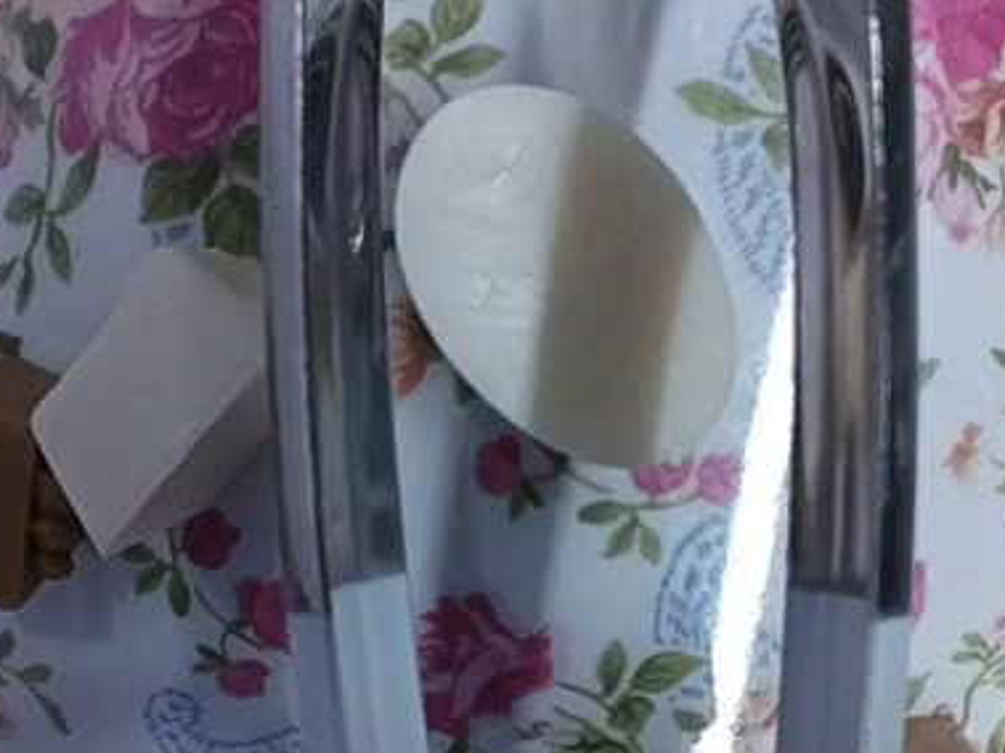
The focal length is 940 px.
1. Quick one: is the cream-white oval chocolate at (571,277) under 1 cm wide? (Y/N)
N
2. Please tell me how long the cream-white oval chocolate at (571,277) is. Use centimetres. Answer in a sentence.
Along its longest axis, the cream-white oval chocolate at (571,277) measures 4.0 cm.
